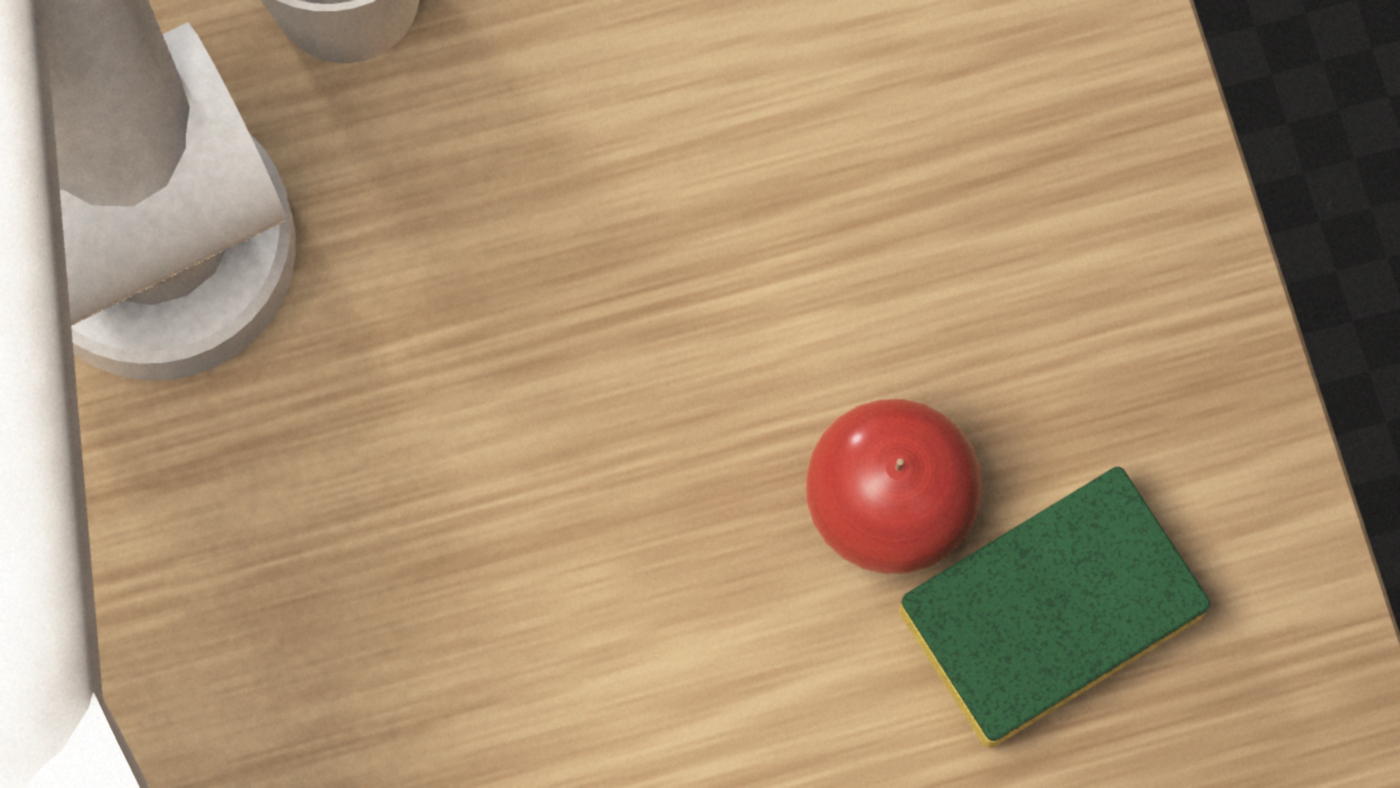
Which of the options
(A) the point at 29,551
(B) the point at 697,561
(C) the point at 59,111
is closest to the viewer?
(A) the point at 29,551

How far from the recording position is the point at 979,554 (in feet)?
5.378

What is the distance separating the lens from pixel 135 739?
5.384ft

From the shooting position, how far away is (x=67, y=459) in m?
1.382

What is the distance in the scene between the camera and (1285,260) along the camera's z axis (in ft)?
8.244

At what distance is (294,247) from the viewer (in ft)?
5.515

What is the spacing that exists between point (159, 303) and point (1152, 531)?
0.408 m

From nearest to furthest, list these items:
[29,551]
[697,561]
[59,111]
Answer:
1. [29,551]
2. [59,111]
3. [697,561]

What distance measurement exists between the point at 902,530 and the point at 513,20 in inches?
11.17

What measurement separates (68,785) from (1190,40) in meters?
0.601

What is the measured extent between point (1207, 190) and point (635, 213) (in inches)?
9.33

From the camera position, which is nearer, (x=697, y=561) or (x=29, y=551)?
(x=29, y=551)

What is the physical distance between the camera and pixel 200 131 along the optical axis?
1.551 m

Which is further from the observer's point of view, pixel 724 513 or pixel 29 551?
pixel 724 513

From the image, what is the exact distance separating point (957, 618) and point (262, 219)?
0.316 metres

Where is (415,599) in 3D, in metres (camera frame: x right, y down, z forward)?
(-0.115, 0.083, 1.656)

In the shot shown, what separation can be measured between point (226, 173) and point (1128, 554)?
38.9cm

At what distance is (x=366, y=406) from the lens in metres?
1.676

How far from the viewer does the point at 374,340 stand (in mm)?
1683

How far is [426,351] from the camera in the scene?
168.2 cm

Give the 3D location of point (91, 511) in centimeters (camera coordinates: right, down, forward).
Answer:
(-24.6, 4.7, 166.4)

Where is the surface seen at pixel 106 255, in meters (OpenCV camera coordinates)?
(-0.224, -0.052, 1.555)
